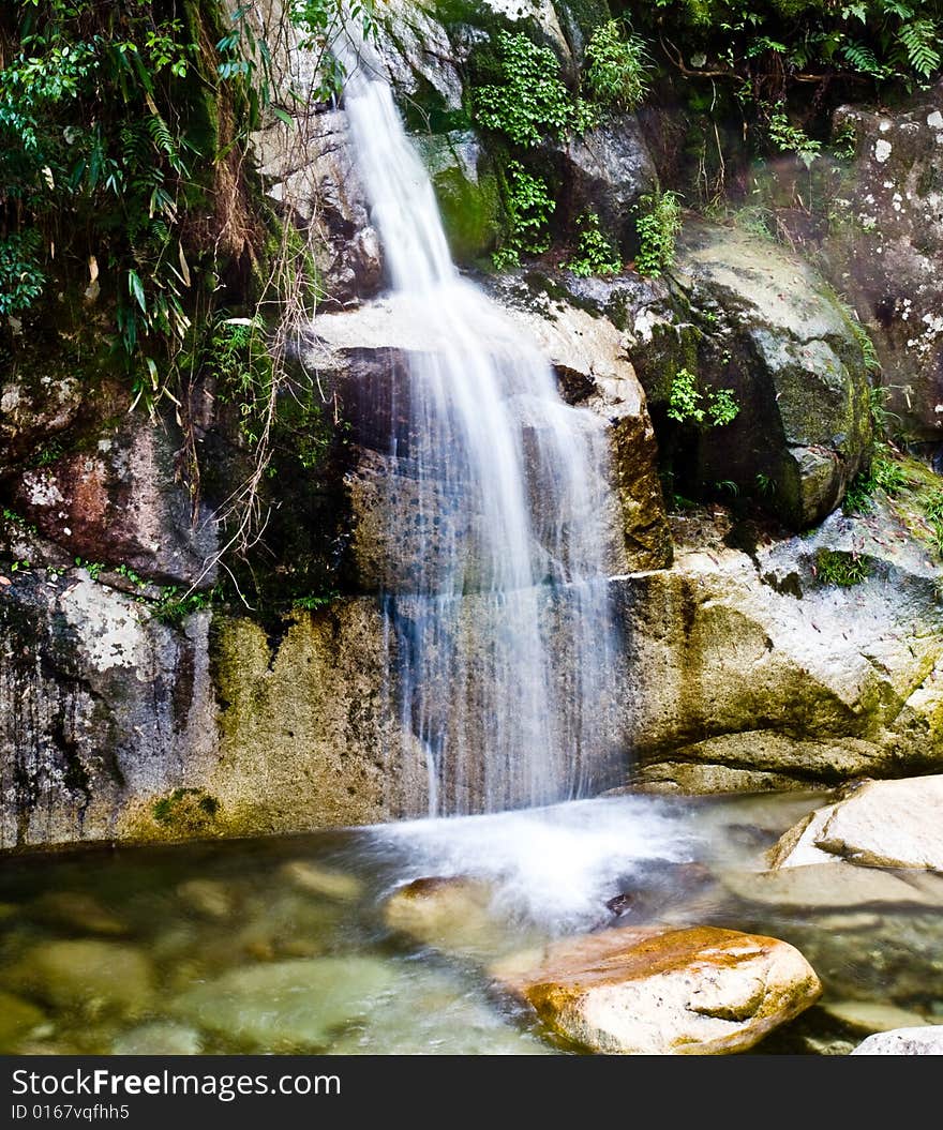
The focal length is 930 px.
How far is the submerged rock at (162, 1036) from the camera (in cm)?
358.2
